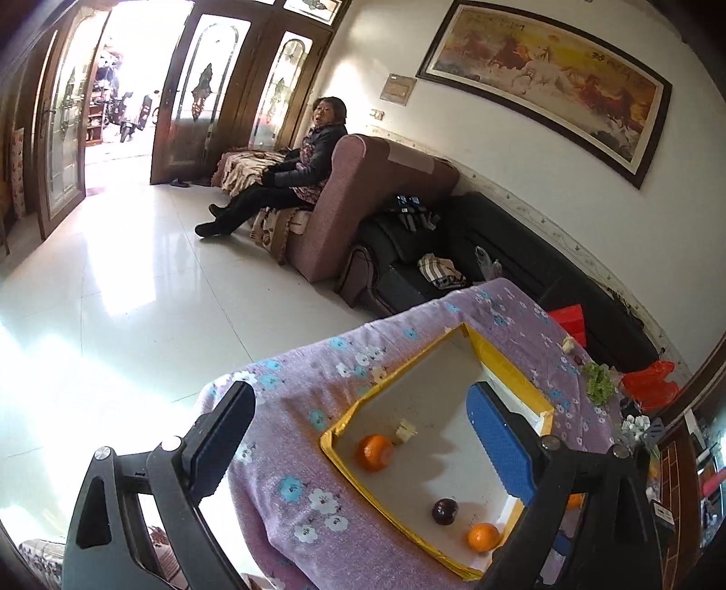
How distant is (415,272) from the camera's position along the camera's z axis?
1.370m

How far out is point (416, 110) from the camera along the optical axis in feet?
6.090

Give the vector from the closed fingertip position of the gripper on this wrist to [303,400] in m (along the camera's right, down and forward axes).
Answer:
(-0.058, 0.063, 0.139)

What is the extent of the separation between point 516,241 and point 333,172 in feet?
3.687

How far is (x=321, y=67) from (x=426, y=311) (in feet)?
10.644

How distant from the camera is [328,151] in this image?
1.314 m

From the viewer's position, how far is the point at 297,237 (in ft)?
5.225

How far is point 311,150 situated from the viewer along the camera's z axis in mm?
1352

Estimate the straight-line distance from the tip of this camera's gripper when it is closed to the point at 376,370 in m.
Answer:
0.214

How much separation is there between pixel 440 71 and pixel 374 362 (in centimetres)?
237.2

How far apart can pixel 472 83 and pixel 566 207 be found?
3.708 ft

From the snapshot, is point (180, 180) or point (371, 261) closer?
point (371, 261)

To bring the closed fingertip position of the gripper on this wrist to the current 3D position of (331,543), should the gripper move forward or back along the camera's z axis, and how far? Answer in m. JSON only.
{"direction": "forward", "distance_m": 0.039}

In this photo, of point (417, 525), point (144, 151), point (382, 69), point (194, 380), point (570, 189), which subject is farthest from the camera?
point (144, 151)

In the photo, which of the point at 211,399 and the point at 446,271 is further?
the point at 446,271

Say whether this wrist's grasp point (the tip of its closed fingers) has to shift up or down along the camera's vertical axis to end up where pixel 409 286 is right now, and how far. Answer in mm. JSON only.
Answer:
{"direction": "up", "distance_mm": 125}

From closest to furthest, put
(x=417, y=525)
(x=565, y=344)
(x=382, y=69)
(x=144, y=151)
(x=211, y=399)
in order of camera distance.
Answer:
(x=417, y=525) → (x=211, y=399) → (x=565, y=344) → (x=382, y=69) → (x=144, y=151)

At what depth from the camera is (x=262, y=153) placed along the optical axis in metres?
2.237

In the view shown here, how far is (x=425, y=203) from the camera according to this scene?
1.662m

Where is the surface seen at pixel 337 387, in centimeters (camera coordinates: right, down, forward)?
(-2.6, 9.0, 29.7)

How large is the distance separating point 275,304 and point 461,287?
96.7 cm

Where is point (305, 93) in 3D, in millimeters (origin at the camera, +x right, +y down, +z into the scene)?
(-632, -2379, 2426)

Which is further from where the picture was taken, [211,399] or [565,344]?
[565,344]

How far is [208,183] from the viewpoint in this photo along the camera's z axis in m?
2.288

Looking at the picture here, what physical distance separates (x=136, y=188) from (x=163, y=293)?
5.433 feet

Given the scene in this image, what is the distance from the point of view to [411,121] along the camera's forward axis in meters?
1.917

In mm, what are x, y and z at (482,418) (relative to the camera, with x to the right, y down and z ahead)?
(46, 43, 94)
